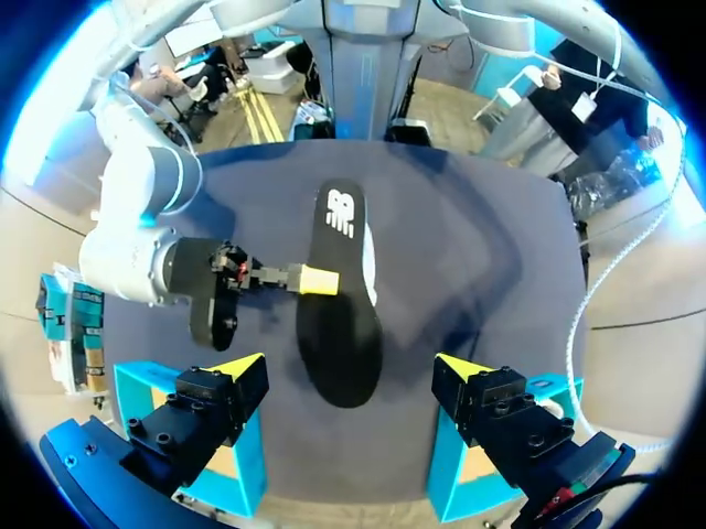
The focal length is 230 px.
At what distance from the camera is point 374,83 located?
1.986 ft

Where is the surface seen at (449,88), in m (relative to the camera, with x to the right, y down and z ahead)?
(1.005, -1.858, 1.689)

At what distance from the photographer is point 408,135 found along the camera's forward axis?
108.9 cm

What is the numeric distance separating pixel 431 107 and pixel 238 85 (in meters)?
1.96

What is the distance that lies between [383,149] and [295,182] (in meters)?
0.25

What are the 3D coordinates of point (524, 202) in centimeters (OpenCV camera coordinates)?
(53.2, -20.9, 55.0)

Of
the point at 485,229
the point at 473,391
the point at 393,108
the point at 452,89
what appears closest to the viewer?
the point at 473,391

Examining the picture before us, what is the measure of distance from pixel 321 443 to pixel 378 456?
0.444 feet

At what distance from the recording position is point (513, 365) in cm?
44.9

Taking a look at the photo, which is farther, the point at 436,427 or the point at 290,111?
the point at 290,111

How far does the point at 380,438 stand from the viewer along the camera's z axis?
41.7 centimetres

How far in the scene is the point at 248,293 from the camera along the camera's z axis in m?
0.48

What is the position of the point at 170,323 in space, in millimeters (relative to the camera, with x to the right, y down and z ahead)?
(-470, 139, 462)

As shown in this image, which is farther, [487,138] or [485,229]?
[487,138]

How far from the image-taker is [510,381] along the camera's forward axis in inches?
2.54

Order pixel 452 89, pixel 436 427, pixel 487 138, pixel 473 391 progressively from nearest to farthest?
pixel 473 391, pixel 436 427, pixel 487 138, pixel 452 89

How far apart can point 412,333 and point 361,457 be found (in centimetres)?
31.9

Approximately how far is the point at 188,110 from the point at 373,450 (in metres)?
2.49

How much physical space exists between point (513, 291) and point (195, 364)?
81.4cm

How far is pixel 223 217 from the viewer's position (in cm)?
52.2

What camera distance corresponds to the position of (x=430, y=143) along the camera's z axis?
107.2 centimetres

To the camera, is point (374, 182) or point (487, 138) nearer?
point (374, 182)

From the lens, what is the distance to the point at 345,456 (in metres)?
0.40
